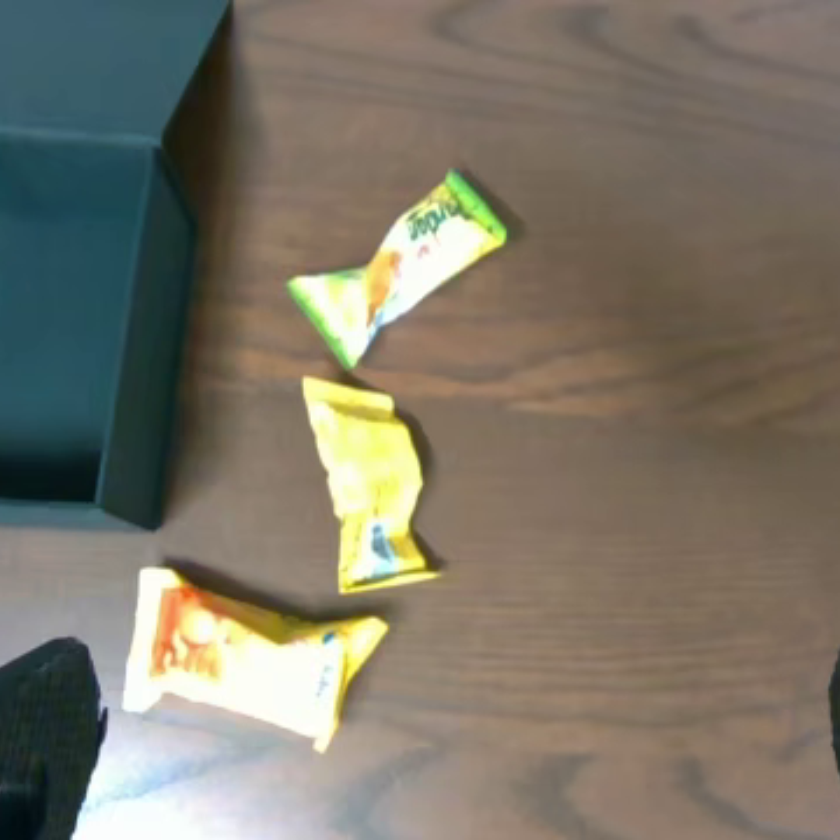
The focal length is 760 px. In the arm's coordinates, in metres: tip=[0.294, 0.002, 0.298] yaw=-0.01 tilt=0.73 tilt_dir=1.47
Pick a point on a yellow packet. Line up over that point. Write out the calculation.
Yellow packet: at (250, 661)
Going straight down, the gripper lands at: (405, 658)
Error right in the picture ≈ -0.073 m
Error up in the picture ≈ -0.003 m
Picture right, in the arm's axes = (cos(yaw), sin(yaw)) = (cos(-0.01), sin(-0.01)) = (1.000, -0.010)
Picture up, in the arm's axes = (-sin(yaw), cos(yaw)) = (0.010, 1.000)
Move = error right × picture right + error up × picture up = -0.073 × (1.000, -0.010) + (-0.003) × (0.010, 1.000) = (-0.073, -0.002) m
New position = tip + move = (0.294, 0.002) + (-0.073, -0.002) = (0.221, 0.000) m
Distance to move = √((-0.073)² + (-0.002)²) = 0.073 m
Lined up before moving (within 0.02 m)? 0.073 ≥ 0.02, so no
